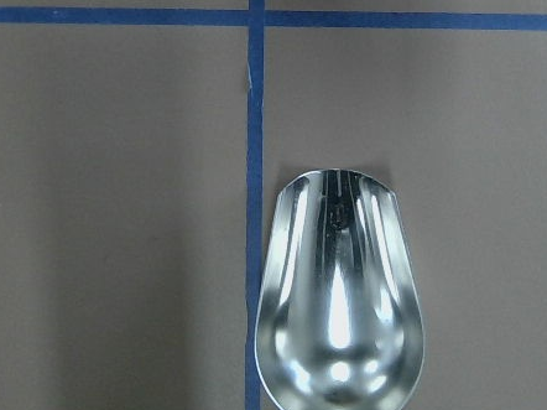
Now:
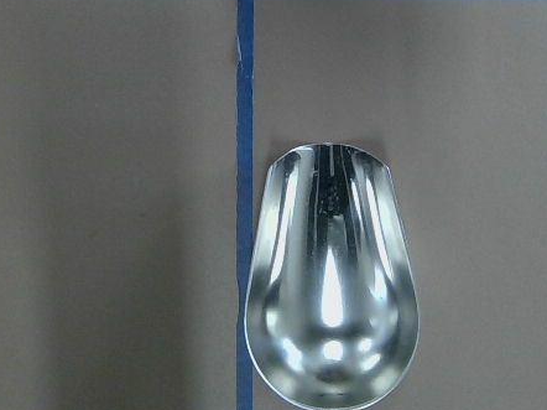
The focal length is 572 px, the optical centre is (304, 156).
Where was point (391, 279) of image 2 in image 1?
[397, 302]
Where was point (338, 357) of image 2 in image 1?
[345, 378]
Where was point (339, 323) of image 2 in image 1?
[346, 345]
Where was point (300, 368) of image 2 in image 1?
[307, 389]
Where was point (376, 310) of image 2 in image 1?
[383, 332]
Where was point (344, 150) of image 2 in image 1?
[351, 174]
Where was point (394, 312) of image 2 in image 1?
[400, 335]
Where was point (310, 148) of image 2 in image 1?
[318, 172]
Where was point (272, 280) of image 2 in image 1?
[282, 302]
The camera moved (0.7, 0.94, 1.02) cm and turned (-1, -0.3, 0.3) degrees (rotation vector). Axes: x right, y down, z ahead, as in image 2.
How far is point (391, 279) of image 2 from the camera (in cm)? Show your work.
Match in image 1: (397, 302)
Lens distortion: small
Corrected for the turn = (397, 302) rotated by (1, 0.3, -0.3) degrees = (400, 291)
Parallax in y = 291 - 279 = 12 px
Pixels from centre = 291 - 156 = 135 px
Depth = (focal length · move down - pixels from centre · move ahead) / parallax = (572 · 0.94 - 135 · 1.02) / 12 = (537.68 - 137.7) / 12 = 399.98 / 12 = 33.3 cm
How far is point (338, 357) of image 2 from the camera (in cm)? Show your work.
Match in image 1: (345, 378)
Lens distortion: small
Corrected for the turn = (345, 378) rotated by (1, 0.3, -0.3) degrees = (349, 366)
Parallax in x = 349 - 338 = 11 px
Pixels from centre = 349 - 304 = 45 px
Depth = (focal length · move right - pixels from centre · move ahead) / parallax = (572 · 0.7 - 45 · 1.02) / 11 = (400.4 - 45.9) / 11 = 354.5 / 11 = 32.2 cm
